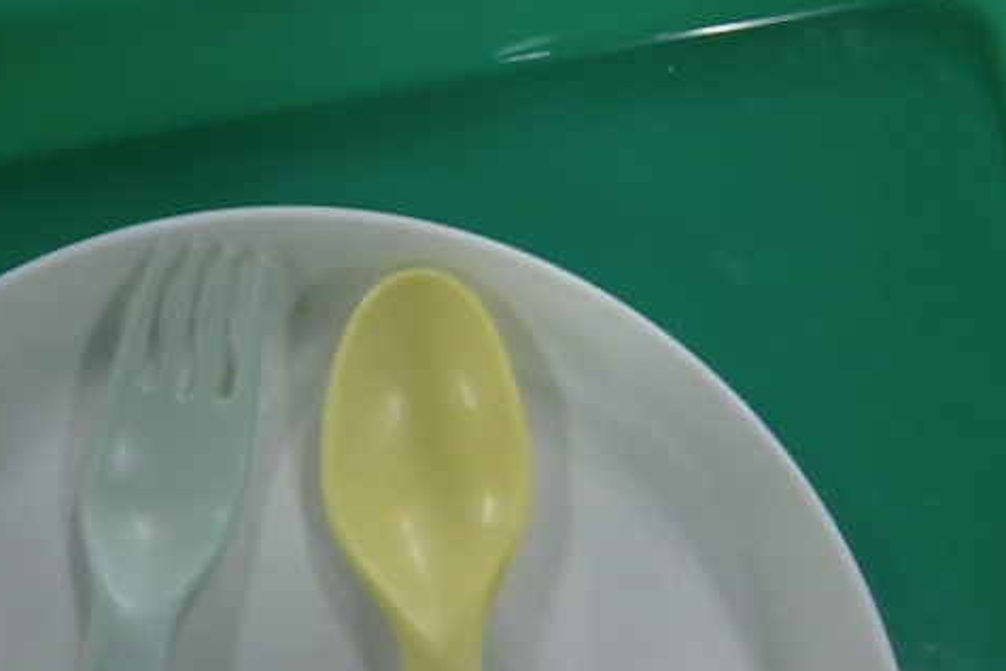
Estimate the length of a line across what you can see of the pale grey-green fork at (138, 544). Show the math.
Actual size ≈ 2.2 cm
Edge pixels: (77, 529), (213, 563)
Size in pixels = √((213 - 77)² + (563 - 529)²) = 140 px
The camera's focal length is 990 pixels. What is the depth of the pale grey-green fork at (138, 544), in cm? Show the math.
Depth = focal length · actual size / size in pixels = 990 · 2.2 / 140 = 15.6 cm
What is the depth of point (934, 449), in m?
0.173
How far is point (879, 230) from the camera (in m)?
0.178
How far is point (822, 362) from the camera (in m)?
0.175
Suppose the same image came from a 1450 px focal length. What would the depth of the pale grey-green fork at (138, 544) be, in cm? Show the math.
Depth = focal length · actual size / size in pixels = 1450 · 2.2 / 140 = 22.8 cm
